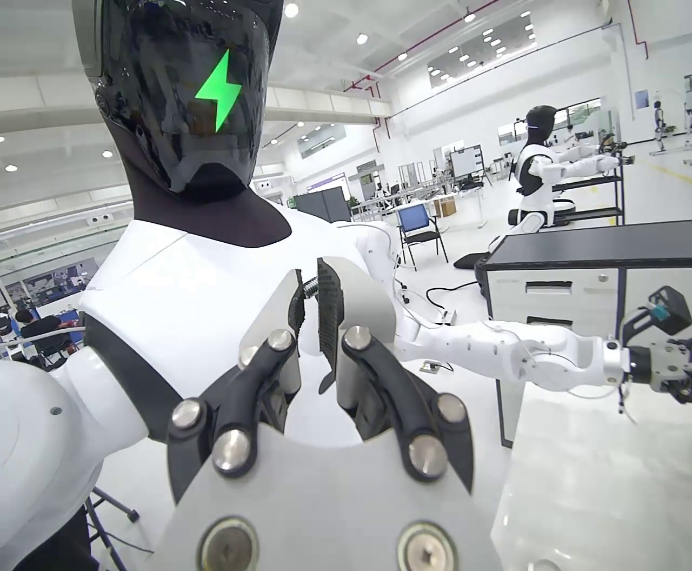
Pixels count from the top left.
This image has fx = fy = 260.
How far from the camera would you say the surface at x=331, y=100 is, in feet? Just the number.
18.5
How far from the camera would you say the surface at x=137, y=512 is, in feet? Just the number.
4.2
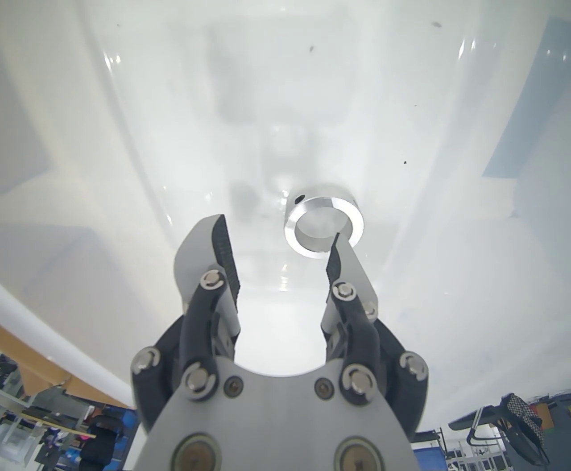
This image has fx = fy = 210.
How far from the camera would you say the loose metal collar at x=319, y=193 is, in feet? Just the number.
0.4
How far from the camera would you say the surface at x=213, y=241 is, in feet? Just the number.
0.3
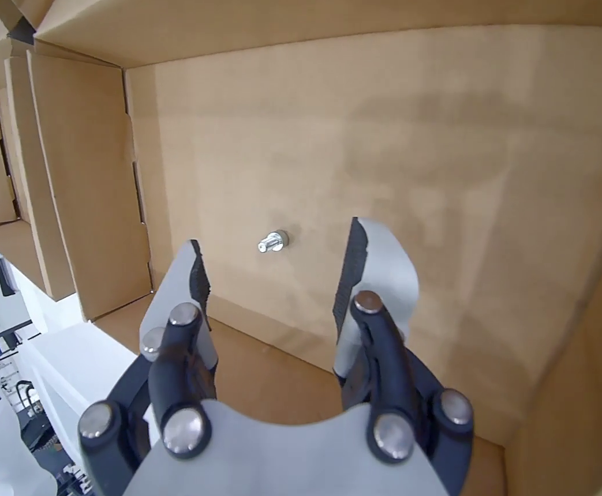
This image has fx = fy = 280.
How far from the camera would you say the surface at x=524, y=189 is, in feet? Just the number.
0.4
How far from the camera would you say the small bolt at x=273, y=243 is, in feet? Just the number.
0.6
